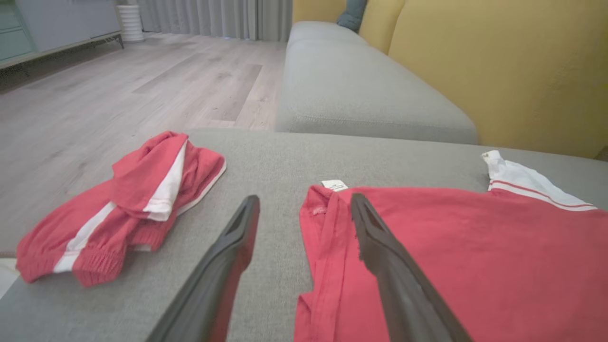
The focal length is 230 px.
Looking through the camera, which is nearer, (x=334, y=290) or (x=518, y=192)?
(x=334, y=290)

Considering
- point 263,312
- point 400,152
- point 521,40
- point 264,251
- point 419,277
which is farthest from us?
point 521,40

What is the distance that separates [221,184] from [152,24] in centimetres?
409.4

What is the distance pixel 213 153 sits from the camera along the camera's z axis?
0.31 metres

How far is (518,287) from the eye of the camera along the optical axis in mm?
210

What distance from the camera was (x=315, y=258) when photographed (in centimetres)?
21.9

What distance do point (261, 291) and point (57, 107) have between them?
176.8 cm

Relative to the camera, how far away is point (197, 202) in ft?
0.89

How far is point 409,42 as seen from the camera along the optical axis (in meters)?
1.16

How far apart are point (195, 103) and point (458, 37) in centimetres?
134.7

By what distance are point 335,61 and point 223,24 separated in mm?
3037

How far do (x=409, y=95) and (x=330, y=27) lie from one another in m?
1.61

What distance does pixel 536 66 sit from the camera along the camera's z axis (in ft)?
1.72

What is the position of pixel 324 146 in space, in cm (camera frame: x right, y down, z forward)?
(3.6, -6.1, 40.1)

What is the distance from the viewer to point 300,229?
0.25m

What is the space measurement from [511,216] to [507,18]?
2.241ft

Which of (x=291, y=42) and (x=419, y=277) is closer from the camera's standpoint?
(x=419, y=277)

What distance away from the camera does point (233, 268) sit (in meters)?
0.07

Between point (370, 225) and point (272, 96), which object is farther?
point (272, 96)

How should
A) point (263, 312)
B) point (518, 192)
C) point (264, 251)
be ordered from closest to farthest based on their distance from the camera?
1. point (263, 312)
2. point (264, 251)
3. point (518, 192)

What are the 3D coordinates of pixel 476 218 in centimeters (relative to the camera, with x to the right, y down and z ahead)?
(20.0, 4.3, 26.4)

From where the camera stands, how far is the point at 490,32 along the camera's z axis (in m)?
0.66

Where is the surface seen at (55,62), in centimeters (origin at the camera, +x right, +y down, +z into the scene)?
(-208.4, -99.6, 181.5)
